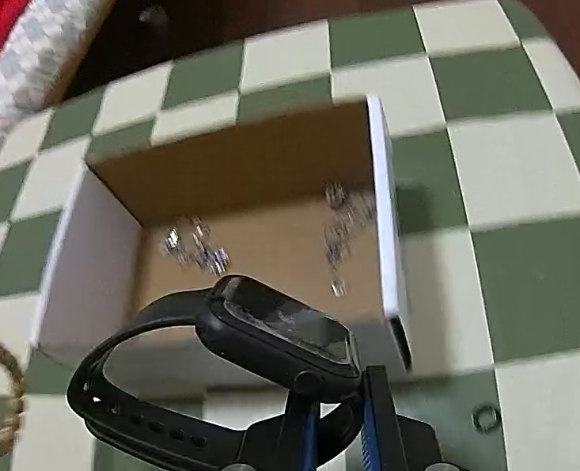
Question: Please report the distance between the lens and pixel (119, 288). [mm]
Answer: roughly 297 millimetres

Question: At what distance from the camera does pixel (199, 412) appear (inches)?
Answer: roughly 9.9 inches

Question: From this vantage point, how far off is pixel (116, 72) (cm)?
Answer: roughly 139.0 centimetres

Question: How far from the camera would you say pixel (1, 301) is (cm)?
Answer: roughly 35.2 centimetres

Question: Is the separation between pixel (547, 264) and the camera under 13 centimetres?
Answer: no

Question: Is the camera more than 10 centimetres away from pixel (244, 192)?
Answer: yes

